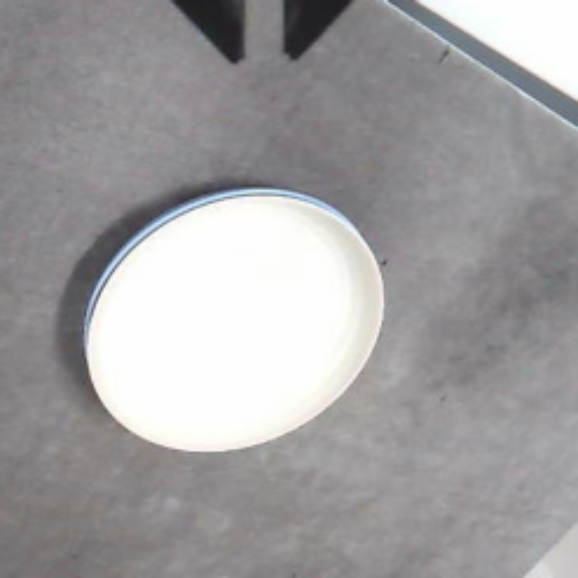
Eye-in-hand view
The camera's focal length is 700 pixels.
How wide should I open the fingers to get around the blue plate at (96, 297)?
19.9 centimeters wide.
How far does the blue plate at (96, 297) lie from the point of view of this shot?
Depth: 42.0 centimeters.
